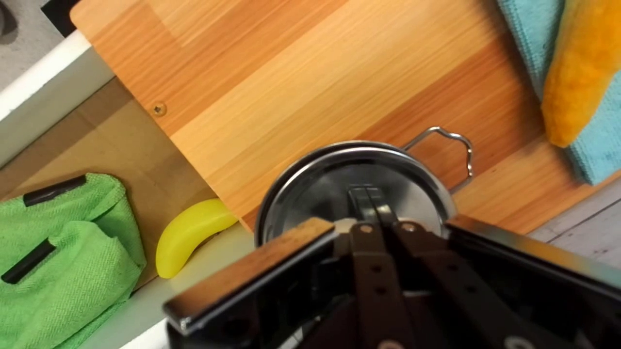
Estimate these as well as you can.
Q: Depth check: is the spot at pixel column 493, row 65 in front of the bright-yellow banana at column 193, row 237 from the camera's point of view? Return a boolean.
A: true
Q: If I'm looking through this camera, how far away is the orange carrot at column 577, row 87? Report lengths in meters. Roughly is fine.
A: 0.16 m
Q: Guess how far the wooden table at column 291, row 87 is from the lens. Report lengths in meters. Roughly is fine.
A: 0.19 m
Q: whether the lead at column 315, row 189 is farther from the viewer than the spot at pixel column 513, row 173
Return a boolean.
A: false
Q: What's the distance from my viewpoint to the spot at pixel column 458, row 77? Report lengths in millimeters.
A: 189 mm
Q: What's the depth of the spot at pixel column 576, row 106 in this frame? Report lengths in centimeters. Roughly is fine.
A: 16 cm
